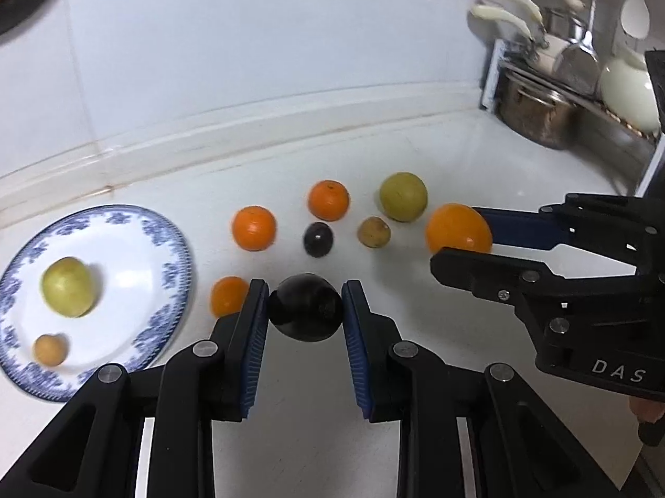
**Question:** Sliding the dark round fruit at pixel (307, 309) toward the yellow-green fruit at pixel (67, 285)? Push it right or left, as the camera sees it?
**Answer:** left

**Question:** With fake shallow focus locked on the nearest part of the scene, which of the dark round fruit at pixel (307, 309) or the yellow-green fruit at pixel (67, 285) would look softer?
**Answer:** the yellow-green fruit

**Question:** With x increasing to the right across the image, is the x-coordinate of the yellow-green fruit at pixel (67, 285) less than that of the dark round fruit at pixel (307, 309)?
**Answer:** yes

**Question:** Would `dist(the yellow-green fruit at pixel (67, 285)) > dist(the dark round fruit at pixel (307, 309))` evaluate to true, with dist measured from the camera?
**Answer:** yes

